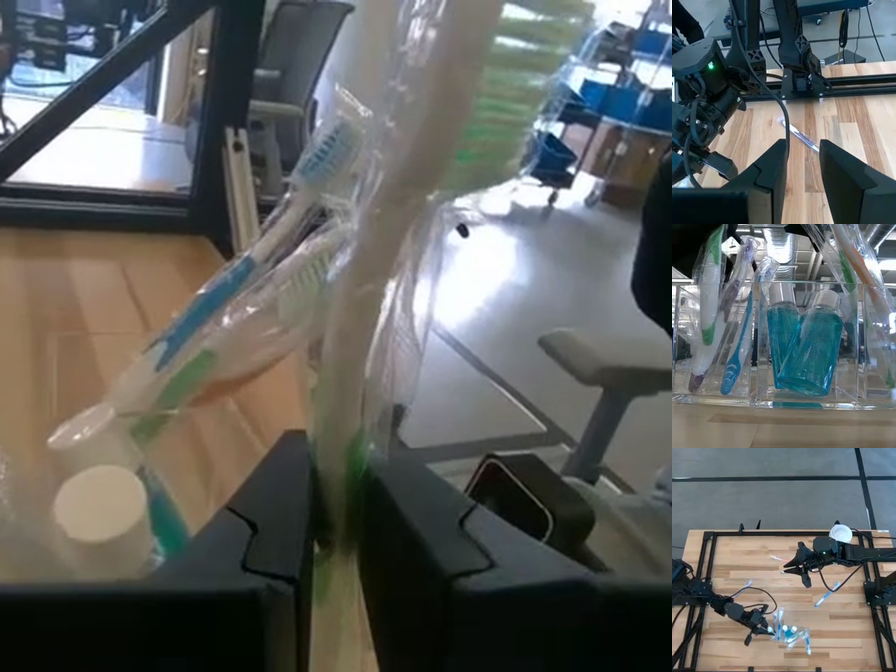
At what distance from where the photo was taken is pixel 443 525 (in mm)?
71

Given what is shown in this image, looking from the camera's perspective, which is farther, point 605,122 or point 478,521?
point 605,122

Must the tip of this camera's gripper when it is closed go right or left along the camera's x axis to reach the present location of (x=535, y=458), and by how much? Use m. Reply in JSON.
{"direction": "right", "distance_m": 0.092}

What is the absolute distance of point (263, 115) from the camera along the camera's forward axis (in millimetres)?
2216

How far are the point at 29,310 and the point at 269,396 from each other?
0.178 metres

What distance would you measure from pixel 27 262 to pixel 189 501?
281mm

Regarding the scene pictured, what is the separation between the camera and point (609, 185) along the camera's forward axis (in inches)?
203.62

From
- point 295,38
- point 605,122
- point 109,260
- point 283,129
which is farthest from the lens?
point 605,122

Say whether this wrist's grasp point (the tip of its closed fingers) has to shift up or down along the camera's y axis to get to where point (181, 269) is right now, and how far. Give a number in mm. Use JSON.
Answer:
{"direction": "up", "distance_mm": 77}

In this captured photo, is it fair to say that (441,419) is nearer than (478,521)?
No

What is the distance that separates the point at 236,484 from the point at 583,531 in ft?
0.511

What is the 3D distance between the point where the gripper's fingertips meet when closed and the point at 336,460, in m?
0.023

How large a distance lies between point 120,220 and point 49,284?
0.443 feet

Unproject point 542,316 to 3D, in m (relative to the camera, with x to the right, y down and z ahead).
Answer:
(0.986, -0.094, 3.020)

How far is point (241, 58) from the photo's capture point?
0.524 metres

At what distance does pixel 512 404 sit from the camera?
220.2 centimetres

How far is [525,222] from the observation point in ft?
15.027

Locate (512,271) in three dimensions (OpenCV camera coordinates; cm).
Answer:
(99.0, -36.6, 354.0)

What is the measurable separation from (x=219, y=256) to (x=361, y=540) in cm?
49.4

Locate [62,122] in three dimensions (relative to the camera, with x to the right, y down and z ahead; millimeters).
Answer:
(-228, -178, 483)

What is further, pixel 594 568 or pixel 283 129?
pixel 283 129

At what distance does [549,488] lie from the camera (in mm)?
271

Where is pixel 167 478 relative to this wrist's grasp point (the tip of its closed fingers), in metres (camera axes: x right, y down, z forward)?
(-0.082, 0.049, 0.175)

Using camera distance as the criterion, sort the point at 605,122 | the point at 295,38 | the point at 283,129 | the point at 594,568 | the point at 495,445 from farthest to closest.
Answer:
the point at 605,122
the point at 295,38
the point at 283,129
the point at 495,445
the point at 594,568

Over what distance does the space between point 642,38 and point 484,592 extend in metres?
5.761

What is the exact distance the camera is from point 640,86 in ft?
16.197

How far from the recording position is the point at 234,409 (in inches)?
13.63
